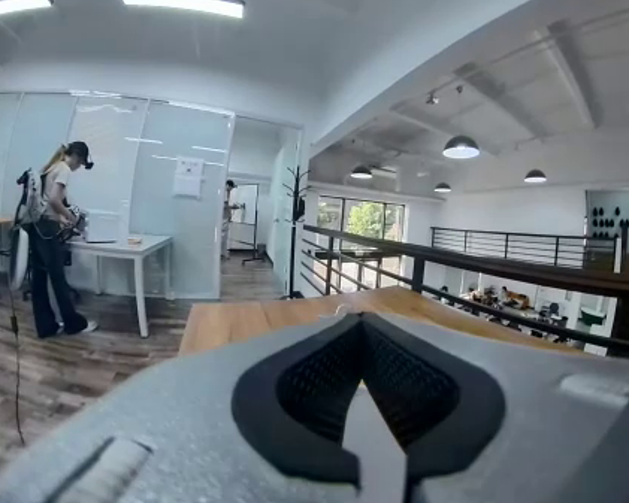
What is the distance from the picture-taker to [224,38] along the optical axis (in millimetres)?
2241

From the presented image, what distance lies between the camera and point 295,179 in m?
2.952

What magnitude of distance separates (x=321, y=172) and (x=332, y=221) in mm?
1567

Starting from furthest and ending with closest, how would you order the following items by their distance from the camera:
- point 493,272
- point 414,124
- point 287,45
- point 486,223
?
1. point 486,223
2. point 414,124
3. point 287,45
4. point 493,272

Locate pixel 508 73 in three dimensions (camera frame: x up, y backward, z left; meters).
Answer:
(2.732, -1.994, -2.994)

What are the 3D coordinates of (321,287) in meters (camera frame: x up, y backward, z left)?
(-0.492, -3.149, -0.096)

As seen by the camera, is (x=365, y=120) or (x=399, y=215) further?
(x=399, y=215)

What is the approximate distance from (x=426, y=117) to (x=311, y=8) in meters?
3.403

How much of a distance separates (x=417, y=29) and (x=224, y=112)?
8.058ft

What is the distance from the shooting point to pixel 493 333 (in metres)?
0.639

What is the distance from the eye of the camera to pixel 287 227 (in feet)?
10.578

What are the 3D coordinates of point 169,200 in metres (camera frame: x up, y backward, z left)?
(0.536, -2.559, 1.765)

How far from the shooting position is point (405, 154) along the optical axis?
6006 millimetres

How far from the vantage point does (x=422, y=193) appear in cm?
659.8

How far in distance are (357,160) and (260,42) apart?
4398mm

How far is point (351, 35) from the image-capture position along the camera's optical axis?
1.819m

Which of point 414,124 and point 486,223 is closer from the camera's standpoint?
point 414,124

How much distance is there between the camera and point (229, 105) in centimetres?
254.3

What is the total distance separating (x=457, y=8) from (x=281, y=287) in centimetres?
377.3

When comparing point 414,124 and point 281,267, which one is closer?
point 281,267

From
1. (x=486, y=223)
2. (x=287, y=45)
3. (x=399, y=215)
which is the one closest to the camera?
(x=287, y=45)

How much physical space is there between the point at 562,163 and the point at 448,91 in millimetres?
3822

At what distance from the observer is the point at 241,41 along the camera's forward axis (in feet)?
7.619
